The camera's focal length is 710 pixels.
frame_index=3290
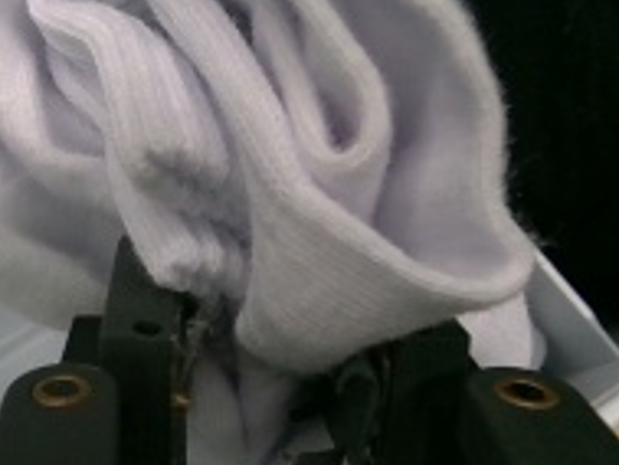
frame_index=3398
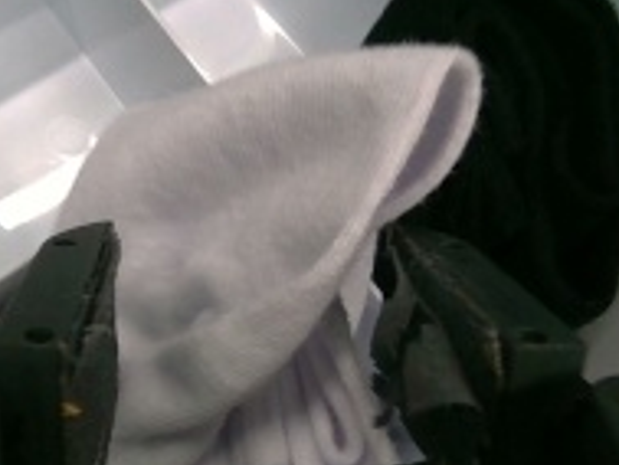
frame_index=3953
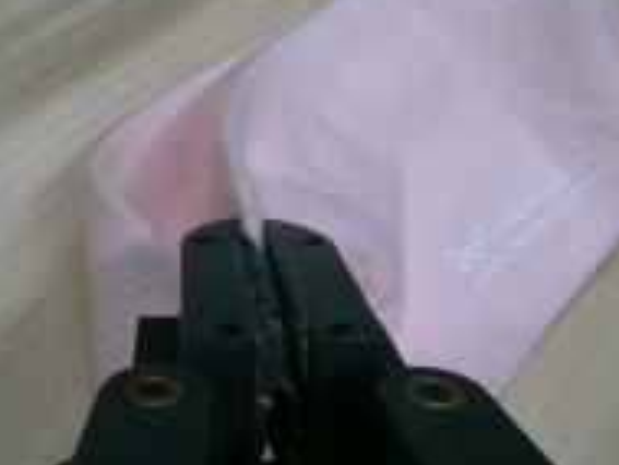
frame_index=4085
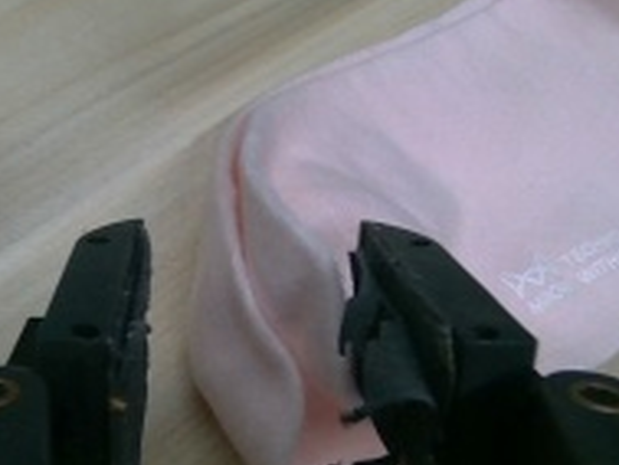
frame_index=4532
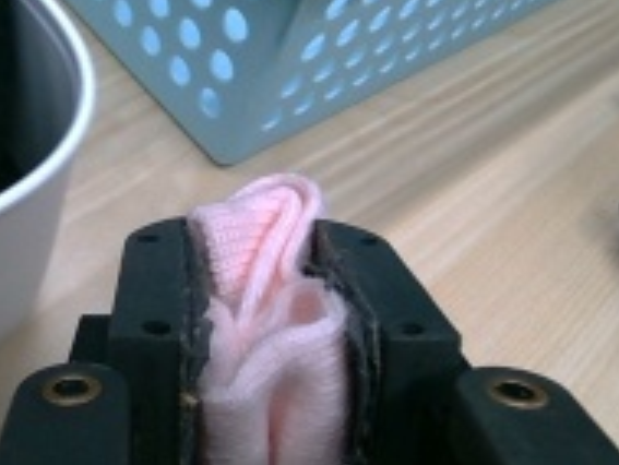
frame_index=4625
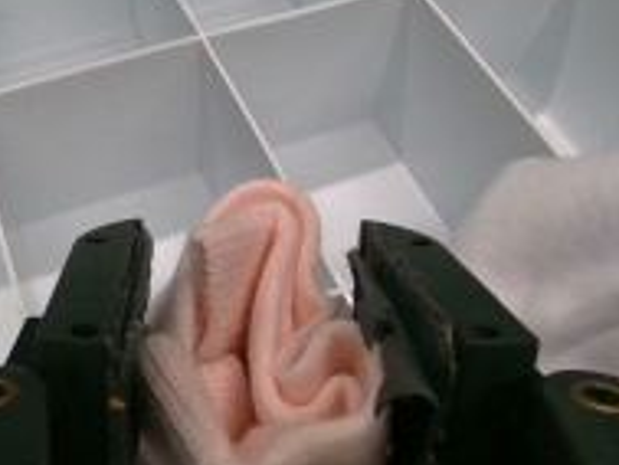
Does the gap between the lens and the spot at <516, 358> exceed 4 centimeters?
yes
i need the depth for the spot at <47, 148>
around 18.5 centimeters
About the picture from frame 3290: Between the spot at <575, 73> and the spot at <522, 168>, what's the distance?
around 1.7 centimeters
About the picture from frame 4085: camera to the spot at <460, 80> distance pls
around 16.9 centimeters
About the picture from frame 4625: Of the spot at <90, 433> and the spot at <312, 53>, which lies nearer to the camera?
the spot at <90, 433>
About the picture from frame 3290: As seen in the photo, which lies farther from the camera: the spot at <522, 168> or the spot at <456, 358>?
the spot at <522, 168>
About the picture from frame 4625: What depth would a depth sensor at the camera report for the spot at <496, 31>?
around 23.4 centimeters
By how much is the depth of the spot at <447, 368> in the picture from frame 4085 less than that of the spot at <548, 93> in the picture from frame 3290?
4.7 centimeters
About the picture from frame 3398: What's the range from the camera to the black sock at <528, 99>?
around 13.8 centimeters
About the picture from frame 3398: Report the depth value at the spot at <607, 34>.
around 13.5 centimeters
